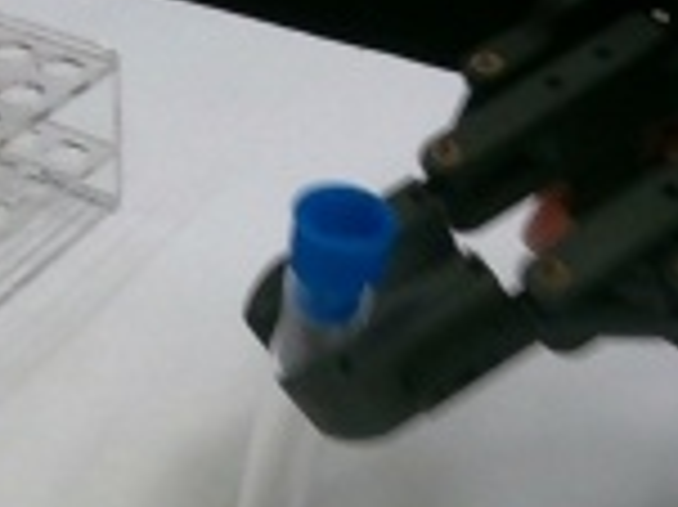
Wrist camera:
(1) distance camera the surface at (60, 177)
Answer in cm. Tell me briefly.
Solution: The surface at (60, 177) has a depth from the camera of 38.9 cm.
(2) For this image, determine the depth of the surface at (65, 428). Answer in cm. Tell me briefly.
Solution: Relative to the camera, the surface at (65, 428) sits at a depth of 31.3 cm.
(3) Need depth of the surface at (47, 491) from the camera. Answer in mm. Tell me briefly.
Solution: The depth of the surface at (47, 491) is 292 mm.
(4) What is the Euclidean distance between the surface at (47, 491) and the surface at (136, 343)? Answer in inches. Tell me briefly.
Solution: The estimated distance from the surface at (136, 343) to the surface at (47, 491) is 2.8 in.
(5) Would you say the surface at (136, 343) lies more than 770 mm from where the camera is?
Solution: No.
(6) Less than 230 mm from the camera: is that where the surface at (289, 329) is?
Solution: Yes.
